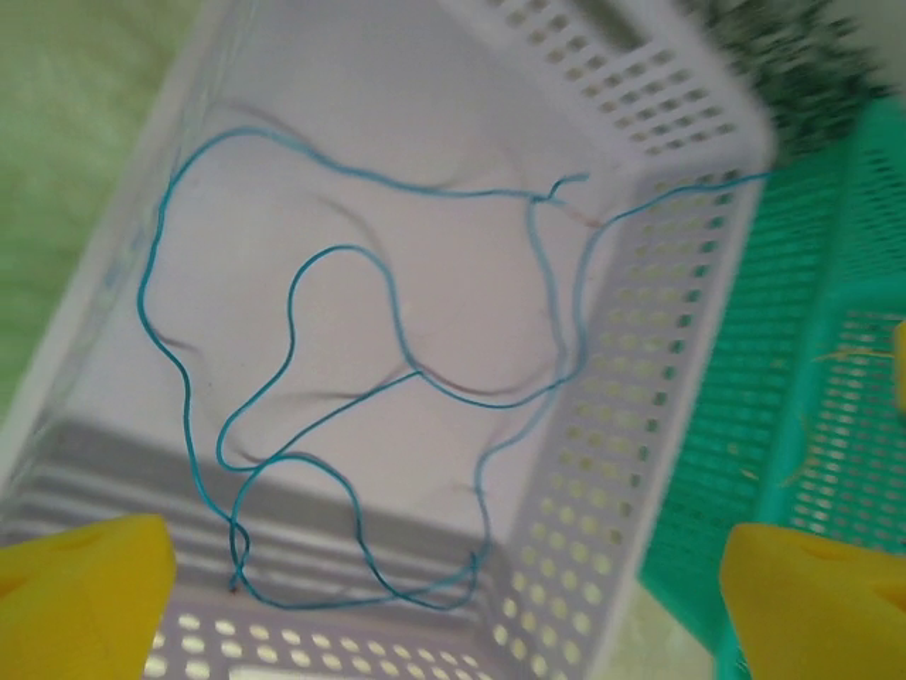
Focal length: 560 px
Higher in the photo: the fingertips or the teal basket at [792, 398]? the teal basket at [792, 398]
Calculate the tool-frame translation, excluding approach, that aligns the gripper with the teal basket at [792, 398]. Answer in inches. 7.1 inches to the right, then 3.2 inches down
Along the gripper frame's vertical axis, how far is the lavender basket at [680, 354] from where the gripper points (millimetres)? 58 millimetres down
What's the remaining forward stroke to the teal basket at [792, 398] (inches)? 7.1 inches
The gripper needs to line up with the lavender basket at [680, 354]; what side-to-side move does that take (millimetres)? 119 millimetres to the right
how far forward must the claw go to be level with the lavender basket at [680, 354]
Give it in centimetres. 18.6 centimetres
